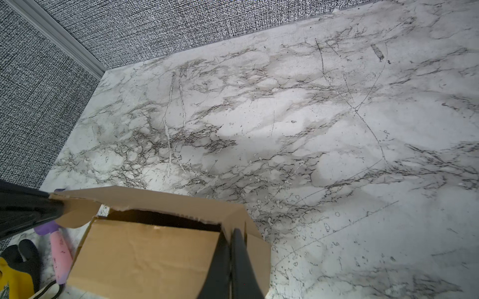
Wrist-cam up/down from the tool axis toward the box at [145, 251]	down
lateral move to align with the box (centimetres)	6.1 to the left
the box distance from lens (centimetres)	12.1
